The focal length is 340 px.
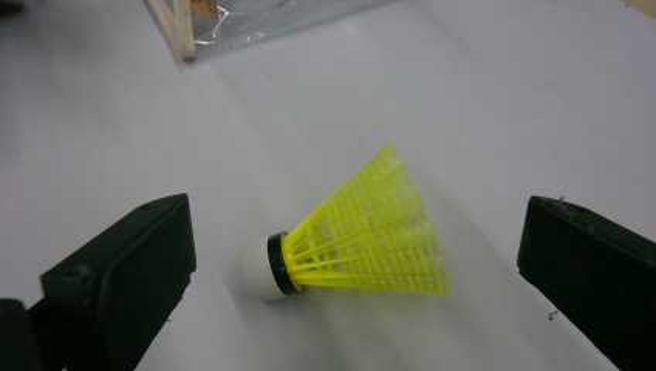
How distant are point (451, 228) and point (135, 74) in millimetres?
219

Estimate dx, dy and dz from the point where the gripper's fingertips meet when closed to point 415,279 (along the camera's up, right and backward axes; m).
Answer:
(-0.027, 0.022, -0.007)

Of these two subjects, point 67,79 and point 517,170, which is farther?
point 67,79

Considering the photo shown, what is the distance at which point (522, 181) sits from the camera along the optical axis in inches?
7.43

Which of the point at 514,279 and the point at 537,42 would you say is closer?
the point at 514,279

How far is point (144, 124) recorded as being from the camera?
0.660 ft

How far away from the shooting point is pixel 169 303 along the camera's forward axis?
7.3 cm

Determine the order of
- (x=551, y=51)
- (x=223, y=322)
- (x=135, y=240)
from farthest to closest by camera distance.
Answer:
(x=551, y=51) → (x=223, y=322) → (x=135, y=240)

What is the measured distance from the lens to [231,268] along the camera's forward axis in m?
0.159

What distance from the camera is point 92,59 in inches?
8.98

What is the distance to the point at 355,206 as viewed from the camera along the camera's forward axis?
0.124m

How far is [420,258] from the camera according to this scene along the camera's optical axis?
0.370 ft

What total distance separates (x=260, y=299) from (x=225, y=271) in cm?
2.2

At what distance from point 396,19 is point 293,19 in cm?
8.0

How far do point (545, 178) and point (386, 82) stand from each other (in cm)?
11.3

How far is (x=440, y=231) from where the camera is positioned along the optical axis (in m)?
0.172

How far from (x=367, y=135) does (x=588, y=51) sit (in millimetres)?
190

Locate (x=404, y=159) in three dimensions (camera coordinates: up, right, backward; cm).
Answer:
(1.4, 4.4, -19.4)

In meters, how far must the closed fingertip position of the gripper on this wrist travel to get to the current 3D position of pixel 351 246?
0.018

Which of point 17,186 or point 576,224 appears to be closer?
point 576,224

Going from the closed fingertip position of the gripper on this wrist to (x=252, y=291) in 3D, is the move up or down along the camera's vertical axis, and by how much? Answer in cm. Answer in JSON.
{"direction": "down", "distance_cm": 3.8}

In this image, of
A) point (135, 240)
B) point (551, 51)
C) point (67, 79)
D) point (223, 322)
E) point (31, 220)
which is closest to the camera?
point (135, 240)

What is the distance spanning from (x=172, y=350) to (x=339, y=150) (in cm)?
12.8

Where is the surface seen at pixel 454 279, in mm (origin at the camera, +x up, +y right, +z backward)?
(-45, 60, -160)

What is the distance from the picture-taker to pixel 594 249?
69 mm

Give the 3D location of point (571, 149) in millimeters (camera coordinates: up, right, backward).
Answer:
(22, 148, -202)

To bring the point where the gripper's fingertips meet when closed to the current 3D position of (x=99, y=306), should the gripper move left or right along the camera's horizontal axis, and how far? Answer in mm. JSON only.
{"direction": "left", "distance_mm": 46}
